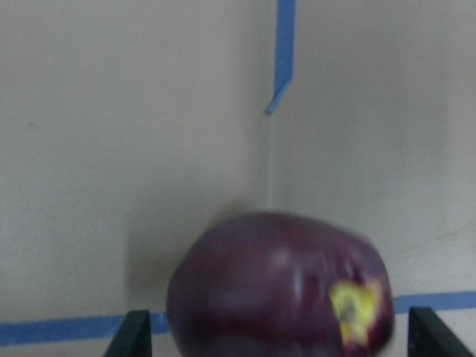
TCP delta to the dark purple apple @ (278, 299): 0 centimetres right / 1 centimetre up / 1 centimetre back
